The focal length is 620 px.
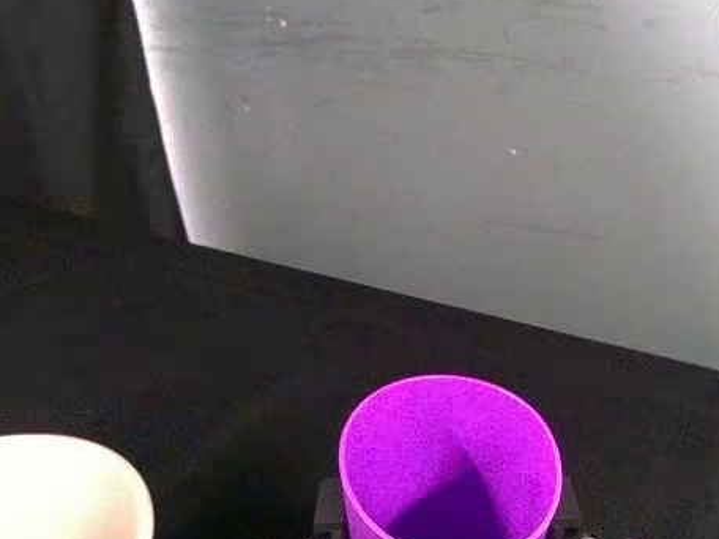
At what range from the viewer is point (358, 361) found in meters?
0.404

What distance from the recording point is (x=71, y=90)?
871mm

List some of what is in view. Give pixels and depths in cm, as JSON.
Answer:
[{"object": "pale bowl", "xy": [54, 498], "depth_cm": 23.5}]

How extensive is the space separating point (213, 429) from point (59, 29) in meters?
0.699

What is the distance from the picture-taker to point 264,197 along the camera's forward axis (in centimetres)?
94.9

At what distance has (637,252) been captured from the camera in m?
0.659

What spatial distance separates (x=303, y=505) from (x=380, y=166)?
56.2cm

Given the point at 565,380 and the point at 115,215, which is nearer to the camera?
the point at 565,380

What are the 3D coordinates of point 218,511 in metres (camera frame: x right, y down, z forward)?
(-0.069, 0.119, 0.308)

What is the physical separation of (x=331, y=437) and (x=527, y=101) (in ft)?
1.523

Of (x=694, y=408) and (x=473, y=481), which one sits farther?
(x=694, y=408)

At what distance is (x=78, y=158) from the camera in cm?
90.9

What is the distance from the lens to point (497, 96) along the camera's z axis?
679 millimetres

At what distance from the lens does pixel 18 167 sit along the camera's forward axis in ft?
2.930

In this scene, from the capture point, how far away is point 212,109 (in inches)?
36.95

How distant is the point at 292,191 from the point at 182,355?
507 mm

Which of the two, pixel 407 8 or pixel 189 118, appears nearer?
pixel 407 8

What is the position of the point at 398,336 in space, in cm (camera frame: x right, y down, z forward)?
(2.7, 4.6, 42.4)
